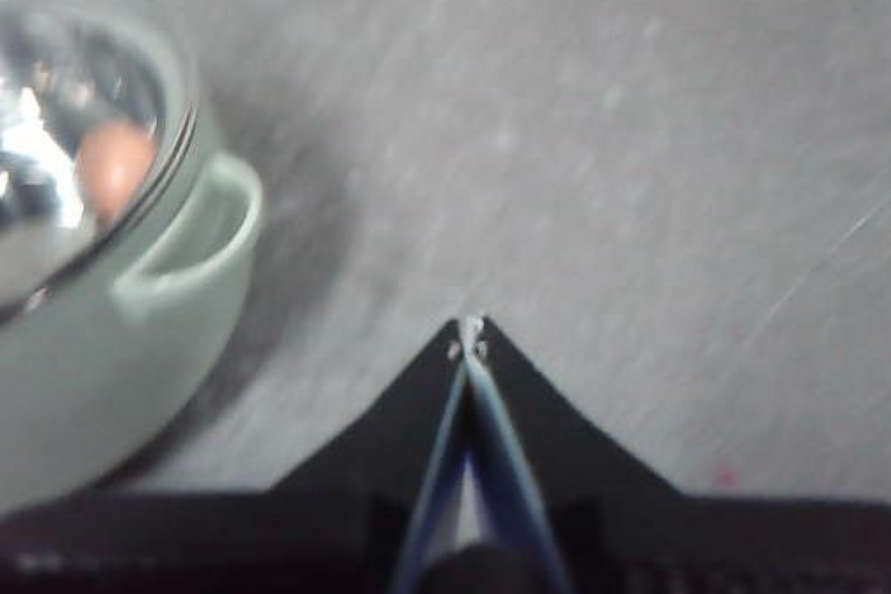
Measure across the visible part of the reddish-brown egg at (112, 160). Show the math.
Physical span ≈ 4.6 cm
Edge pixels: (90, 206), (131, 124)
Apparent span = sqrt((131 - 90)^2 + (206 - 124)^2) = 92 px
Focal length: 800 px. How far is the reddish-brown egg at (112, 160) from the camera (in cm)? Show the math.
Depth = focal length * physical span / apparent span = 800 * 4.6 / 92 = 40.0 cm
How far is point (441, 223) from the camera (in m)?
0.479
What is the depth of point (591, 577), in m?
0.061
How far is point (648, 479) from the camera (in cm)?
8.2
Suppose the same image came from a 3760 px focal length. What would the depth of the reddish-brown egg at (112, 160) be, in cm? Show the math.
Depth = focal length * physical span / apparent span = 3760 * 4.6 / 92 = 188.0 cm
